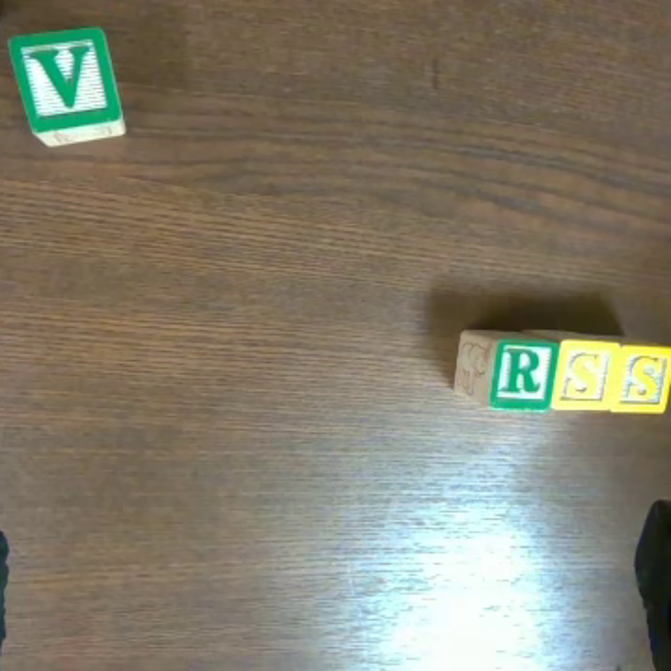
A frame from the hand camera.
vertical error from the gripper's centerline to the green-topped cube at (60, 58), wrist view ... up by 67 millimetres
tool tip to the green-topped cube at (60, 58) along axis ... 144 millimetres
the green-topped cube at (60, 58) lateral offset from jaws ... left by 78 millimetres
